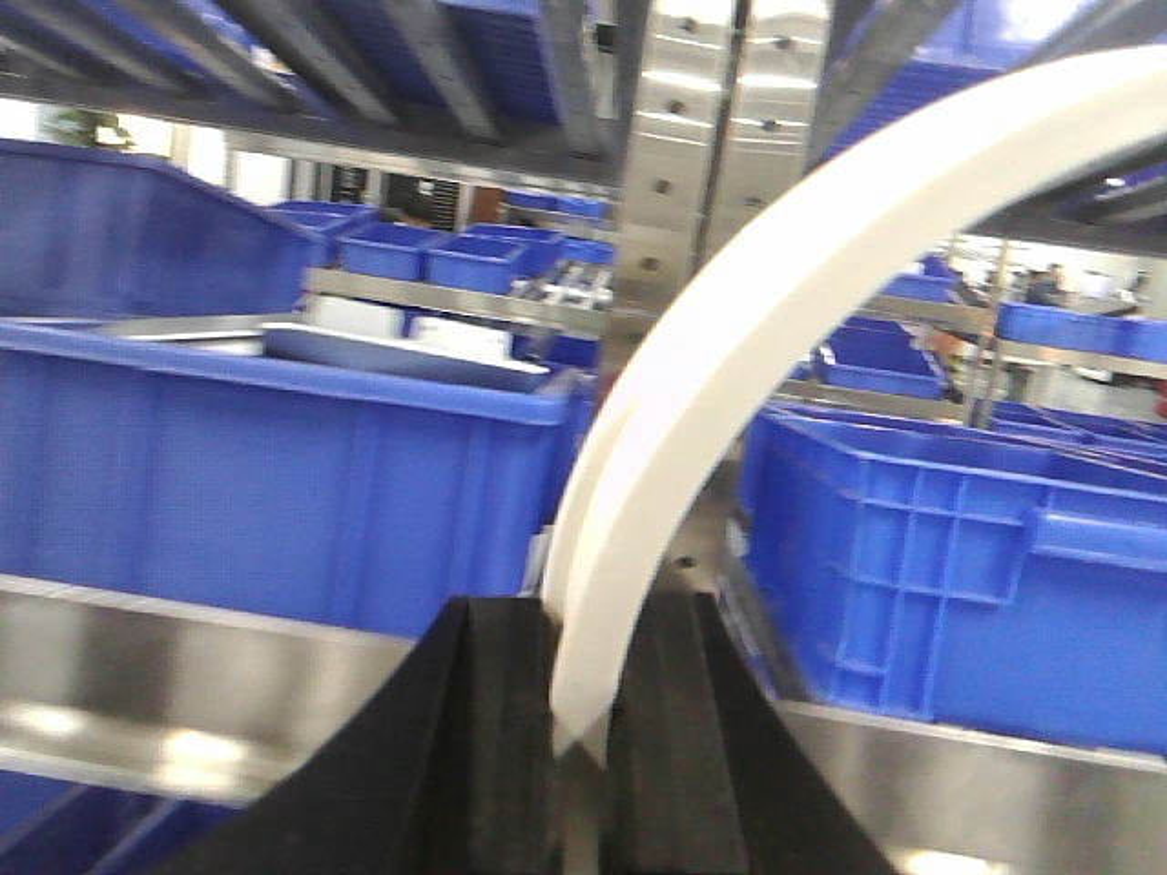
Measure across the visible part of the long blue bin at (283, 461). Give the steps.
Real size ≈ 15.3 cm
Endpoints: (271, 612), (292, 364)
Size in pixels = sqrt((292 - 271)^2 + (612 - 364)^2) = 249 px
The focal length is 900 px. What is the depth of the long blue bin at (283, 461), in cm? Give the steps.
Depth = focal length * real size / size in pixels = 900 * 15.3 / 249 = 55.3 cm
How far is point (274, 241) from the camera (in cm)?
113.1
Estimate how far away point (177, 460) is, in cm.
50.9
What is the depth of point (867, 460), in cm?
52.7
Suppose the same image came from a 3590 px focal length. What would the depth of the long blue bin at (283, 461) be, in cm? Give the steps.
Depth = focal length * real size / size in pixels = 3590 * 15.3 / 249 = 220.6 cm
